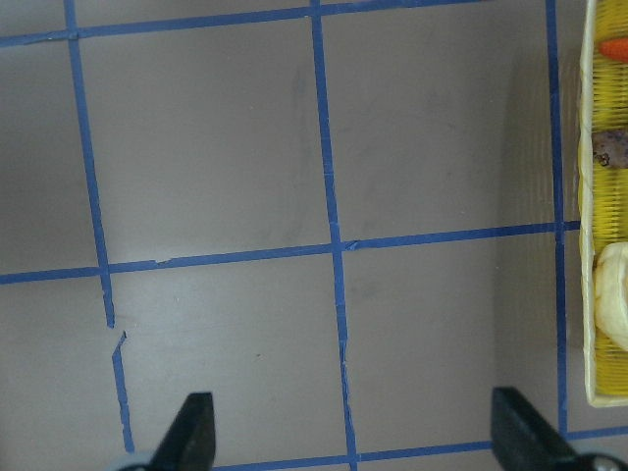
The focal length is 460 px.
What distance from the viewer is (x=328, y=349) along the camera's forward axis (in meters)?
0.494

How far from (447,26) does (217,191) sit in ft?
0.932

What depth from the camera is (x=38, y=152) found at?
46.0cm

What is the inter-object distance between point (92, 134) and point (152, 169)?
2.67 inches

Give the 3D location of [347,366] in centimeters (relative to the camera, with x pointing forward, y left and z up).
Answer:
(49.7, -3.6, -14.2)

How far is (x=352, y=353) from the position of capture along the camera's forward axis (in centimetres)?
49.6

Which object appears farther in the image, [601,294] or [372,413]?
[372,413]

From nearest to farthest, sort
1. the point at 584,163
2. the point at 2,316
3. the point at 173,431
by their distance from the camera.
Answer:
1. the point at 173,431
2. the point at 584,163
3. the point at 2,316

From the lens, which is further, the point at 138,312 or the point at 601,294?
the point at 138,312

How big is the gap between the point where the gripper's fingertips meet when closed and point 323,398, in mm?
362

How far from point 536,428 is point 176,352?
17.09 inches

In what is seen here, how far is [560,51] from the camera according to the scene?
0.456m

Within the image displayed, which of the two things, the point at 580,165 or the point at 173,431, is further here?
the point at 580,165

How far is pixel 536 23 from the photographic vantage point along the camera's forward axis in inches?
17.78

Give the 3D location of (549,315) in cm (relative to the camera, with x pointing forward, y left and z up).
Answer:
(49.4, -25.5, -8.5)

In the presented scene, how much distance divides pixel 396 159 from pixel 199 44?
0.227m

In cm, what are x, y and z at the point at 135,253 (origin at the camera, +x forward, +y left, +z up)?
(47.6, 18.7, -1.7)

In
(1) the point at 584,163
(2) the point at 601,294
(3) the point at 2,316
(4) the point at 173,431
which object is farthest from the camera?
(3) the point at 2,316

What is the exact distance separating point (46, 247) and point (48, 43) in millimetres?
204

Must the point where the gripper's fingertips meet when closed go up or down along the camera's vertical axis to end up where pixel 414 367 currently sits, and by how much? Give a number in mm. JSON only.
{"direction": "down", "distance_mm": 85}

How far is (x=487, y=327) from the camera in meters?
0.494

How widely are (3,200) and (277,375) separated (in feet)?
1.108

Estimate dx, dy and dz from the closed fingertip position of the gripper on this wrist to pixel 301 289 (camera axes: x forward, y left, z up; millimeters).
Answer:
(324, 27, 1)

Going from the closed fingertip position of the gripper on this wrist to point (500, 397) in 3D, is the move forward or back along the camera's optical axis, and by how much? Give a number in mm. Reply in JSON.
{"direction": "back", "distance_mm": 22}

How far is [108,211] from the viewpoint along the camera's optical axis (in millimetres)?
469

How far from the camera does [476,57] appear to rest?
17.92 inches

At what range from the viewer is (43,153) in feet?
1.509
